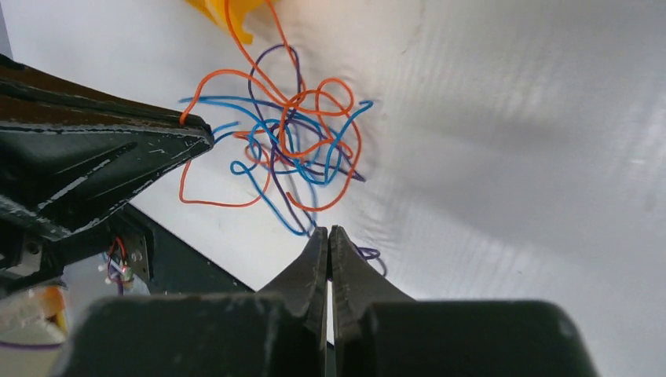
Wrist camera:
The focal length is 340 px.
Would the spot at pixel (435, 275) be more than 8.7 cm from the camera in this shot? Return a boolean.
true
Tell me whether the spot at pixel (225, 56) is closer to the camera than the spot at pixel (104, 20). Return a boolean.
true
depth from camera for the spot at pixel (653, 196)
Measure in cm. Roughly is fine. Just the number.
13
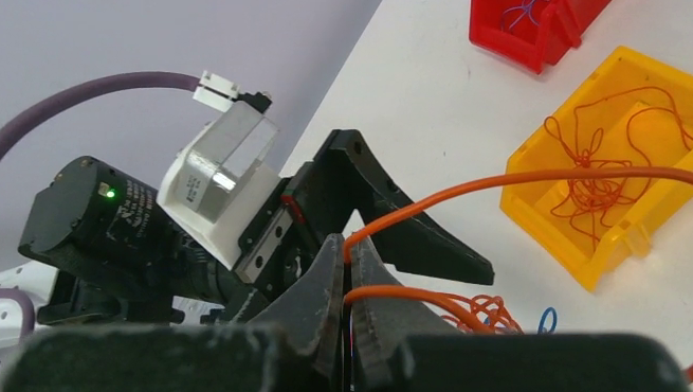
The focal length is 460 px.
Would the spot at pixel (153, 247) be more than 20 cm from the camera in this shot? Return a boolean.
true
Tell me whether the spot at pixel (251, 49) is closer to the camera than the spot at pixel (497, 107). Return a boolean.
false
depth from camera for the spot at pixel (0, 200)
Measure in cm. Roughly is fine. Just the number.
64
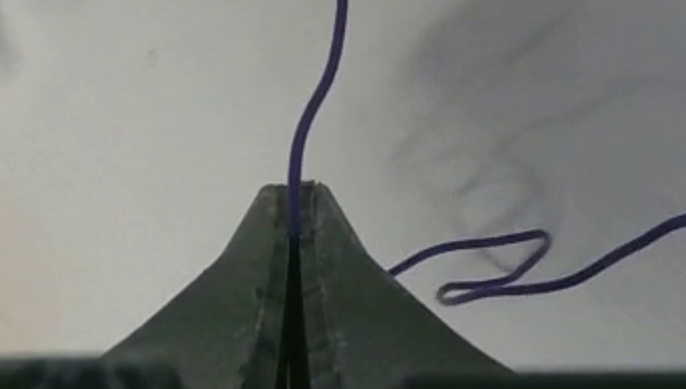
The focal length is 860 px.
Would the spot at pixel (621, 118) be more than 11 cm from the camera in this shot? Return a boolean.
true
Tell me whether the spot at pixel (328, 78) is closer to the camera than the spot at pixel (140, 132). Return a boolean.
true
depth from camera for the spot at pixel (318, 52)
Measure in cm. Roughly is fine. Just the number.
20
